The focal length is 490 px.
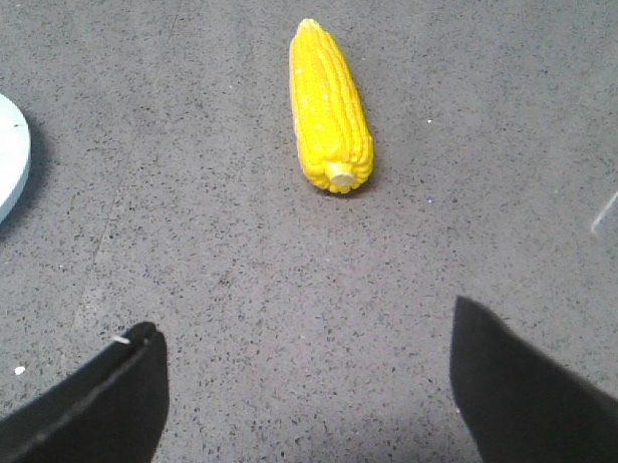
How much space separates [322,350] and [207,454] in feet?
0.262

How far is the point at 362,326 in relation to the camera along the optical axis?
0.959 ft

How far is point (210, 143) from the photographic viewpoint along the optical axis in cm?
37.1

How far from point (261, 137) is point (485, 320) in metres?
0.292

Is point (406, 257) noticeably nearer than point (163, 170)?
Yes

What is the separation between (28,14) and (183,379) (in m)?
0.389

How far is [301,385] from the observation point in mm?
272

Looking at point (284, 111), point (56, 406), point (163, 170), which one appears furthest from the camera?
point (284, 111)

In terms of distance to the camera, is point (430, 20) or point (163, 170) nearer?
point (163, 170)

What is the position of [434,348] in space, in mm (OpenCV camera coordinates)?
(72, 67, 286)

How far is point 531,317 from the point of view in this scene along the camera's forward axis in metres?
0.298

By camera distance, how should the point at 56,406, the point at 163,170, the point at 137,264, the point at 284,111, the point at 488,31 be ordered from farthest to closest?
the point at 488,31 → the point at 284,111 → the point at 163,170 → the point at 137,264 → the point at 56,406

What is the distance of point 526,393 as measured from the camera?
0.085 m

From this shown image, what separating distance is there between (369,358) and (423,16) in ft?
1.129

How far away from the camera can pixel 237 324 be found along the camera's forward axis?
0.291 meters

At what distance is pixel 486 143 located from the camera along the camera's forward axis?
37.8cm

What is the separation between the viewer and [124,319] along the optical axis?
29.1 centimetres

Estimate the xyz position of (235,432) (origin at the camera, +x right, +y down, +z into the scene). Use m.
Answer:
(-0.038, 0.103, 0.258)

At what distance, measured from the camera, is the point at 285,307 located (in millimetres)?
298

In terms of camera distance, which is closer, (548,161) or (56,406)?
(56,406)

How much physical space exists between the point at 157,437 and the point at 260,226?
0.740 ft

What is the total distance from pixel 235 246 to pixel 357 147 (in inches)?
4.00

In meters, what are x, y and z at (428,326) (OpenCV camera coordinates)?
(0.070, 0.056, 0.293)
